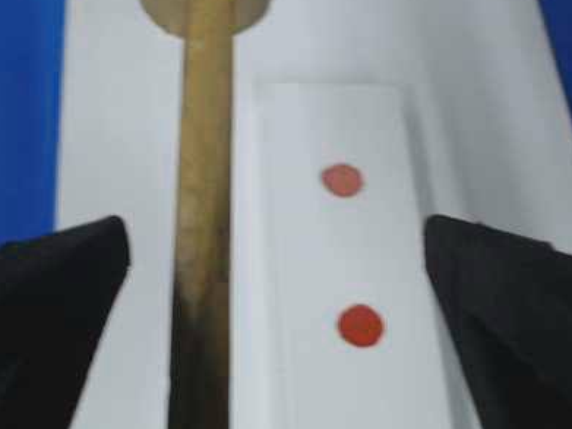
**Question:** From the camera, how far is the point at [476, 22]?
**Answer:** The depth is 45.7 cm.

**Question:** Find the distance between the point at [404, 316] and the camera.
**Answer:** Its depth is about 35.8 cm.

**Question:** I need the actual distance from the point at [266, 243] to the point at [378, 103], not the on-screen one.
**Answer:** Somewhere around 8.2 cm.

